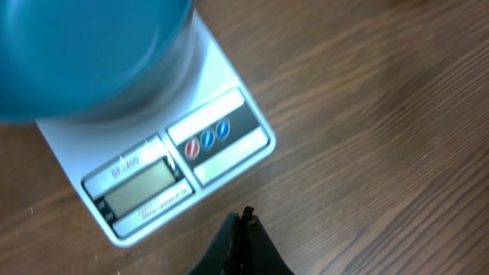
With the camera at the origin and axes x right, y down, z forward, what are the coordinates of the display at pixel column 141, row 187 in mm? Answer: -80, 38, 190
